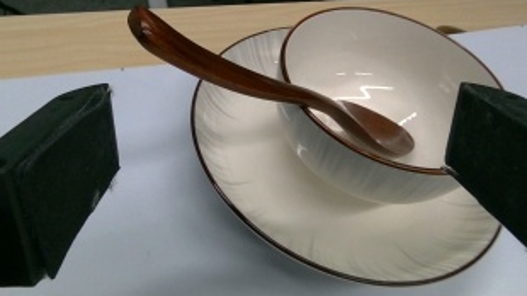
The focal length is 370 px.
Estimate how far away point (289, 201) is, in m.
0.20
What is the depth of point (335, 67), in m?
0.22
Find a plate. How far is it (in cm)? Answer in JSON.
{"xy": [255, 176], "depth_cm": 20.5}
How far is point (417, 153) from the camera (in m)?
0.20
